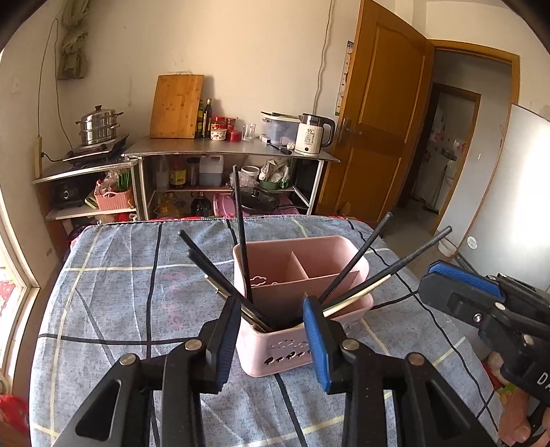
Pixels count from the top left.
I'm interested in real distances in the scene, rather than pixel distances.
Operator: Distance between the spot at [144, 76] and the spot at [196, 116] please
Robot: 0.51m
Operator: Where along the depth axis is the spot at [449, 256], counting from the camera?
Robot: 2.00m
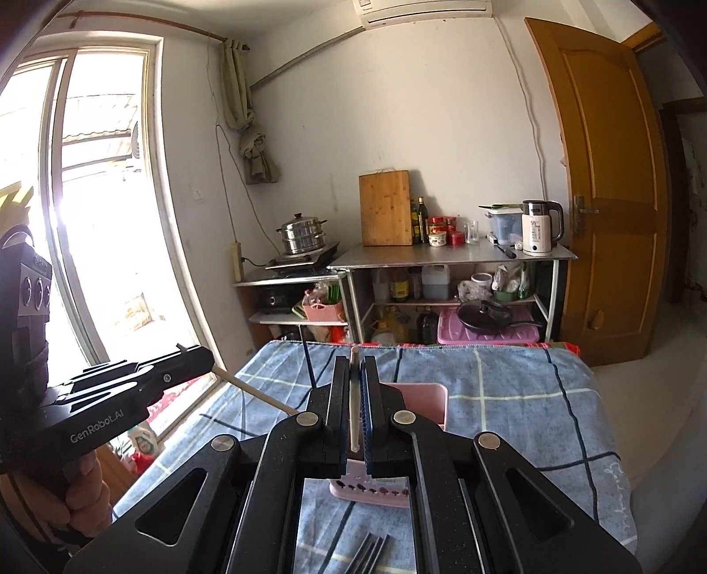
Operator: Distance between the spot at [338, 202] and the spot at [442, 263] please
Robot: 0.85m
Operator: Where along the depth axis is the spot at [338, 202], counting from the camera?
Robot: 1.69m
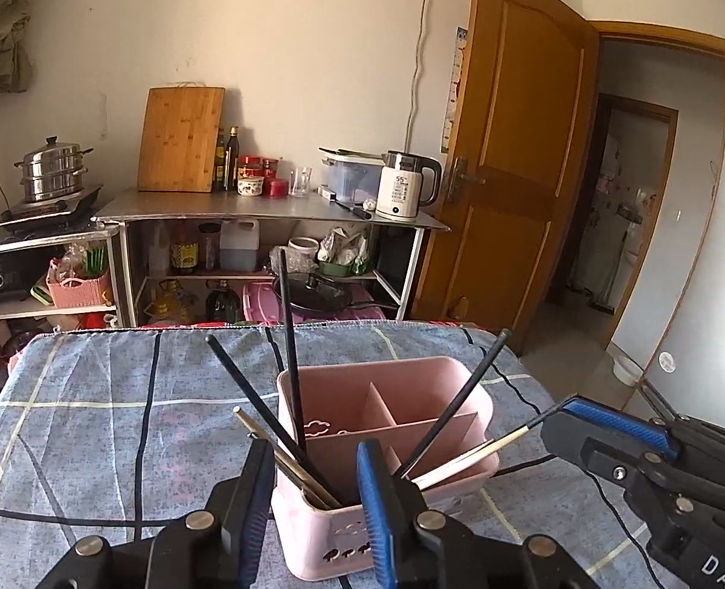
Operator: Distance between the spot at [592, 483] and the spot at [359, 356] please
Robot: 0.37m
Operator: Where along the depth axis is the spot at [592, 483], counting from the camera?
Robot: 0.36m
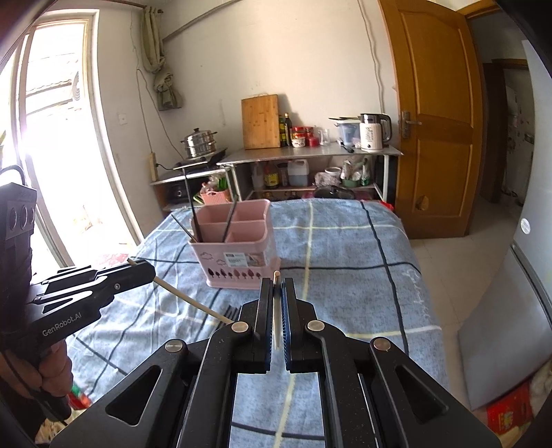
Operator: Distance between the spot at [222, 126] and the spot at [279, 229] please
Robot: 1.50m
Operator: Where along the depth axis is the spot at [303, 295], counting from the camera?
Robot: 0.36m
